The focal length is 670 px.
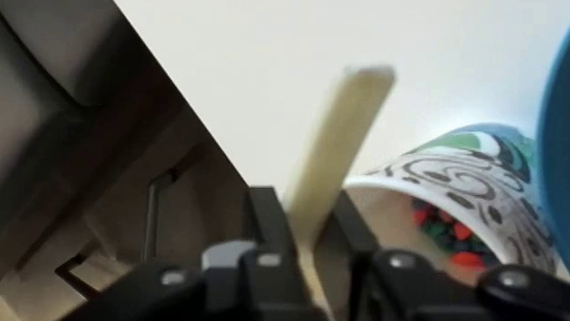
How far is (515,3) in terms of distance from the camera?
0.919 feet

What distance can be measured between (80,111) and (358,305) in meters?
0.816

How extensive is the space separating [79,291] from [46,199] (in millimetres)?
261

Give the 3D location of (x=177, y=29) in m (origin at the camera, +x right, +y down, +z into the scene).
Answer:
(-0.060, -0.073, 0.370)

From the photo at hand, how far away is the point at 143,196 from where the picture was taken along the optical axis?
5.192 ft

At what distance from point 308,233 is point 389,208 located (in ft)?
0.377

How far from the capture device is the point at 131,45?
2.691 ft

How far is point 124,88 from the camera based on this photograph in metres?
0.902

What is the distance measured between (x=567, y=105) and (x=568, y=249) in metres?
0.046

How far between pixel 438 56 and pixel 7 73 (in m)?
0.735

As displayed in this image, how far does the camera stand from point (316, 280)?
0.560 ft

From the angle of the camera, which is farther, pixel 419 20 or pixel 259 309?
pixel 419 20

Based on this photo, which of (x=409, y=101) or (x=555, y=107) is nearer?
(x=555, y=107)

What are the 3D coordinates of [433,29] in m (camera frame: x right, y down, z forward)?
(0.062, -0.056, 0.300)

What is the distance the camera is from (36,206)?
1.646 metres

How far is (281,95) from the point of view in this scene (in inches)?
13.77

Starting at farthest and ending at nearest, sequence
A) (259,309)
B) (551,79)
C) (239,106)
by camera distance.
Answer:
(239,106) > (551,79) > (259,309)

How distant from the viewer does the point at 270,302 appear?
11.0 centimetres

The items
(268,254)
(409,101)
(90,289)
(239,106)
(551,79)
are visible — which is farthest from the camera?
(90,289)

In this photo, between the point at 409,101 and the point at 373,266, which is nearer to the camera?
the point at 373,266

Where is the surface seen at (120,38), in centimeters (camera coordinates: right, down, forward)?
(-20.2, -15.0, 80.5)

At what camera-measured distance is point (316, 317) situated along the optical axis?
4.11 inches

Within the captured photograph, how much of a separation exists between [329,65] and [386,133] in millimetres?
42
